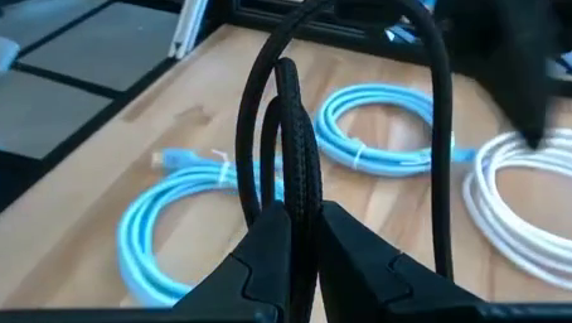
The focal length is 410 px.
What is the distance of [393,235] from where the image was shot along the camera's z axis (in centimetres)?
32.5

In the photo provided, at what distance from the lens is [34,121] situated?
1.64 meters

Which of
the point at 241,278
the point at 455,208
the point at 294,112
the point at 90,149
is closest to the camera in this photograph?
the point at 241,278

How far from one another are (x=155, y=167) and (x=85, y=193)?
63 mm

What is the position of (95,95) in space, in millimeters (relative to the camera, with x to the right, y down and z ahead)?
(-851, -295, 1784)

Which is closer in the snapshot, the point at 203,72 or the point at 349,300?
the point at 349,300

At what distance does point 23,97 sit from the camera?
69.54 inches

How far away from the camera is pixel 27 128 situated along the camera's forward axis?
5.289ft

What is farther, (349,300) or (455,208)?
(455,208)

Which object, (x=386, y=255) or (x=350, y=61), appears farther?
(x=350, y=61)

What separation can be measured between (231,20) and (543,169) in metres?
0.42

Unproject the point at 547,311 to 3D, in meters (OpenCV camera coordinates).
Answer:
(0.023, 0.013, 0.037)

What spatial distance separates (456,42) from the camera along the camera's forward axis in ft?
0.51

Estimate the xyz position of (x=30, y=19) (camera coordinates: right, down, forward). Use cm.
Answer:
(-151.8, -84.3, 234.9)

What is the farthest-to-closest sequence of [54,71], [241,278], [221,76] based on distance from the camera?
[54,71] > [221,76] > [241,278]

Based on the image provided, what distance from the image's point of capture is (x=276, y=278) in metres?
0.07

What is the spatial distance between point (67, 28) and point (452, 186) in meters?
2.50

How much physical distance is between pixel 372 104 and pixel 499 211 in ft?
0.57

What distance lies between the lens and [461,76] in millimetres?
492

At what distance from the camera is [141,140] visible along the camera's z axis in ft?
1.30

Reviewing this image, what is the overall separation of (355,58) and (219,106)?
0.19 metres

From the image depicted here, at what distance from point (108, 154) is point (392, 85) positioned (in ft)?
0.99

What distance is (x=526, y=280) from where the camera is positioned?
300 mm
